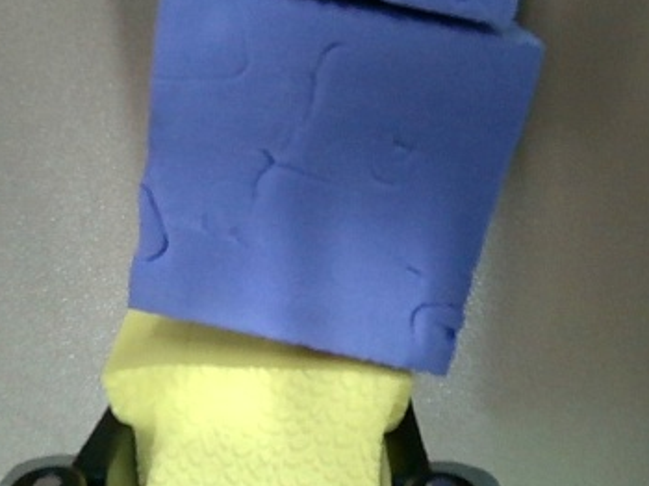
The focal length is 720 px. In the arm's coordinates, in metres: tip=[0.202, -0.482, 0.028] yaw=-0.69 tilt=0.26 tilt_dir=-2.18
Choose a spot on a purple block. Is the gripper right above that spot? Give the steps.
Purple block: at (330, 186)
Going straight down, the gripper lands at: (262, 446)
Error right in the picture ≈ 0.015 m
Error up in the picture ≈ 0.072 m
Picture right, in the arm's axes = (cos(yaw), sin(yaw)) = (cos(-0.69), sin(-0.69)) = (0.771, -0.637)
Picture up, in the arm's axes = (-sin(yaw), cos(yaw)) = (0.637, 0.771)
Move = error right × picture right + error up × picture up = 0.015 × (0.771, -0.637) + 0.072 × (0.637, 0.771) = (0.057, 0.046) m
Goal = tip + move = (0.202, -0.482) + (0.057, 0.046) = (0.259, -0.436) m
Distance to move = √(0.057² + 0.046²) = 0.073 m
Lined up (within 0.02 m)? 0.073 ≥ 0.02, so no
